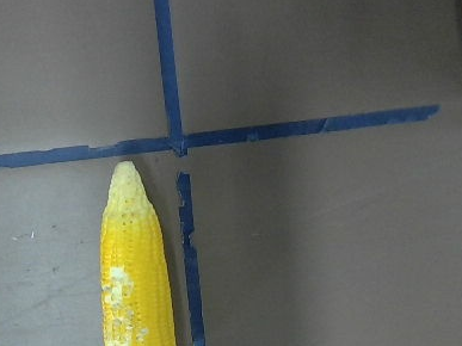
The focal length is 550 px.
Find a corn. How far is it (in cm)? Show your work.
Pixel: (137, 313)
Endpoints: (101, 293), (169, 287)
Size in pixels = sqrt((169 - 101)**2 + (293 - 287)**2) = 68 px
Physical size ~ 4.8 cm
Distance = focal length * physical size / size in pixels = 550 * 4.8 / 68 = 38.8 cm
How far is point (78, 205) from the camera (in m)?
0.40
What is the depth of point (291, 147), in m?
0.39
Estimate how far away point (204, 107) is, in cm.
38.5
